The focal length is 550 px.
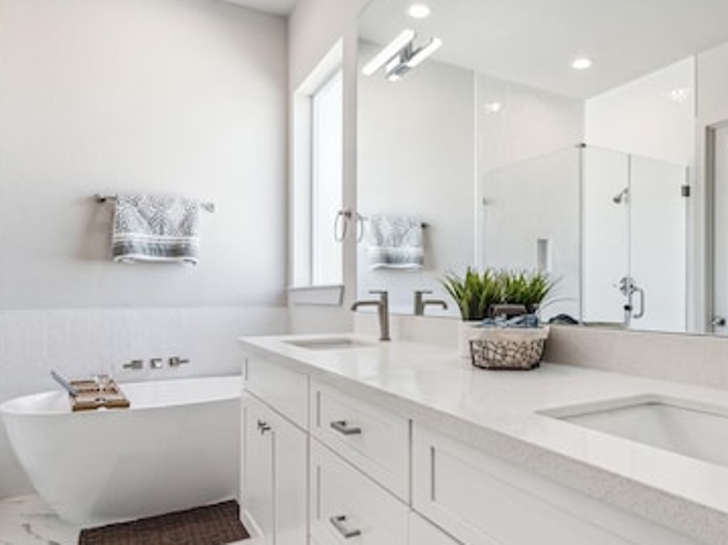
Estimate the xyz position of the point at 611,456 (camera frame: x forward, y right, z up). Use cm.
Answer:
(53, 26, -19)

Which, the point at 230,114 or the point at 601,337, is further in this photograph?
the point at 230,114

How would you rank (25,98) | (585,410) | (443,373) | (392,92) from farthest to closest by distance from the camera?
1. (25,98)
2. (392,92)
3. (443,373)
4. (585,410)

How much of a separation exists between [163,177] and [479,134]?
6.66ft

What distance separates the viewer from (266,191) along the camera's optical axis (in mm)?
3394

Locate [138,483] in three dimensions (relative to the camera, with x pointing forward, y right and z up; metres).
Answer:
(2.32, -0.91, -0.87)

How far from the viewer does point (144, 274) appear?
307 cm

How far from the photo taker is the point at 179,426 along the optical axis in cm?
235

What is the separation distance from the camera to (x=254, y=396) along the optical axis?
1906 millimetres

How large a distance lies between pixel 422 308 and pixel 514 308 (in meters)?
0.68

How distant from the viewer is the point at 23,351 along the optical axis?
2818 millimetres

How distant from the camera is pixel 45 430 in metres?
2.19

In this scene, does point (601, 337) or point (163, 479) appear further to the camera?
point (163, 479)

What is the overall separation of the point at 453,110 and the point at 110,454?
1863 millimetres

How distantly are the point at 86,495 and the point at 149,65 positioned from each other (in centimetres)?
218

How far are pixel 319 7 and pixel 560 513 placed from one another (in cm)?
290

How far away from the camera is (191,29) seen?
3.27 metres

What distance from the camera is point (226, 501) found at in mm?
2540

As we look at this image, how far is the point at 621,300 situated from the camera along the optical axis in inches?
44.5

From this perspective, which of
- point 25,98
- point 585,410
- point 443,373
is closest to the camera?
point 585,410

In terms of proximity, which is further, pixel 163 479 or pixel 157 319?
pixel 157 319

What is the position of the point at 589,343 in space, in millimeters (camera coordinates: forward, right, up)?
(1207, 525, -165)

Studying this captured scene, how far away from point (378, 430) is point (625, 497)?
0.56 meters
